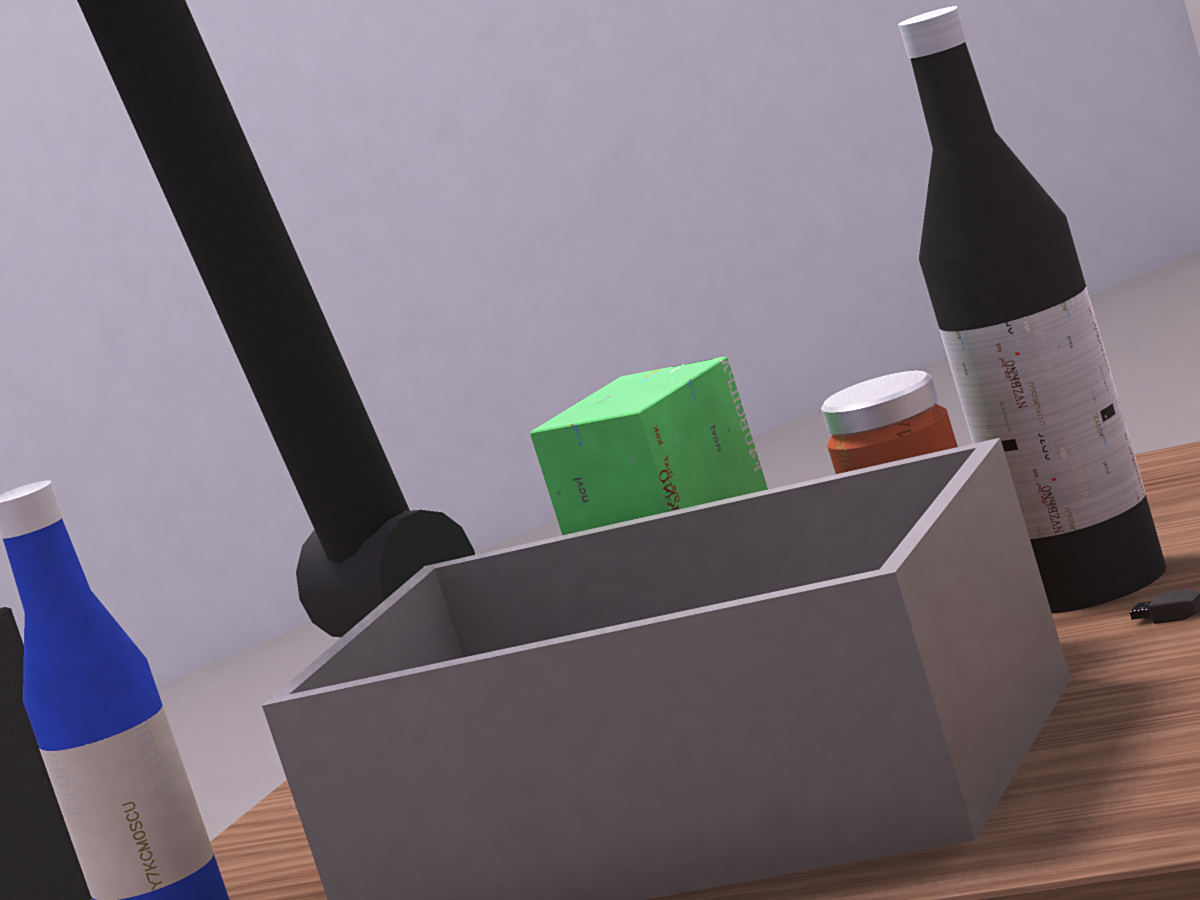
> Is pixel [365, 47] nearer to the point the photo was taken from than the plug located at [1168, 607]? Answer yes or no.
No
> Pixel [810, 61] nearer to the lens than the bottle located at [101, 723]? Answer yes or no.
No
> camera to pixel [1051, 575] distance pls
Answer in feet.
Estimated at 5.9 ft.
